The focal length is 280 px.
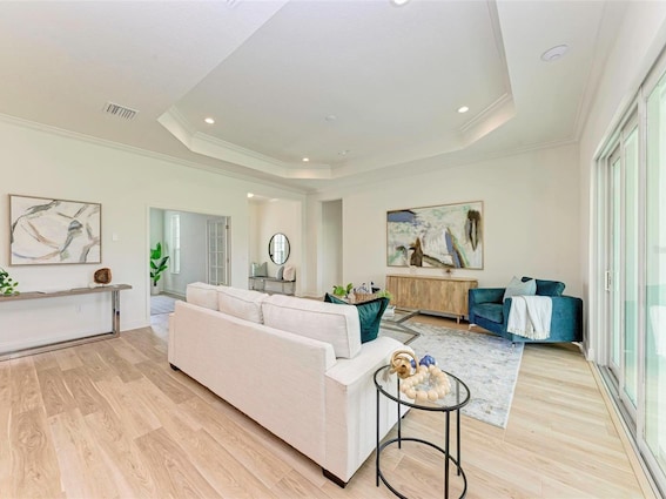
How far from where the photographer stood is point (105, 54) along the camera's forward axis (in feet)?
6.91

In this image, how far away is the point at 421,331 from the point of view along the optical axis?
162 inches

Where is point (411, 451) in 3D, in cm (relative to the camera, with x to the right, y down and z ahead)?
(47, 123, 173)

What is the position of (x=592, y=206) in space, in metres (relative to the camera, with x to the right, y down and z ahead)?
(2.69, -0.45, 3.05)

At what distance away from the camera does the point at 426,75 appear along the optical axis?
2884 millimetres

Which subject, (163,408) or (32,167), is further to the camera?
(32,167)

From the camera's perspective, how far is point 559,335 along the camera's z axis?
337cm

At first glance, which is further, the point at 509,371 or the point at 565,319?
the point at 565,319

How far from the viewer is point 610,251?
277cm

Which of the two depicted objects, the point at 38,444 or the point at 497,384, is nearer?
the point at 38,444

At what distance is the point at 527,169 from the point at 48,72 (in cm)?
582

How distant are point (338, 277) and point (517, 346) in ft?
14.7

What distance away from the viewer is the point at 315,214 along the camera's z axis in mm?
7141

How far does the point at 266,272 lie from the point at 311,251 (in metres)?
1.91

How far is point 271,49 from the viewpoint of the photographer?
2405mm

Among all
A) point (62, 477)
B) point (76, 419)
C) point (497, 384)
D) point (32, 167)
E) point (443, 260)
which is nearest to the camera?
point (62, 477)

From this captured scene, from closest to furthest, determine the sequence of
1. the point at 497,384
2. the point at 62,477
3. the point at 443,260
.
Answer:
the point at 62,477, the point at 497,384, the point at 443,260

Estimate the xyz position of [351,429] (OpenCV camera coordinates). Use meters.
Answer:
(0.09, 0.91, 1.43)

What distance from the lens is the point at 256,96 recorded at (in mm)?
3167

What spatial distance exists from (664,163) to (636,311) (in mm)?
1026

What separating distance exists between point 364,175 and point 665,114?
431 centimetres

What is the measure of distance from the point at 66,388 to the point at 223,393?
151 centimetres

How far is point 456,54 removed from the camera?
2574 millimetres
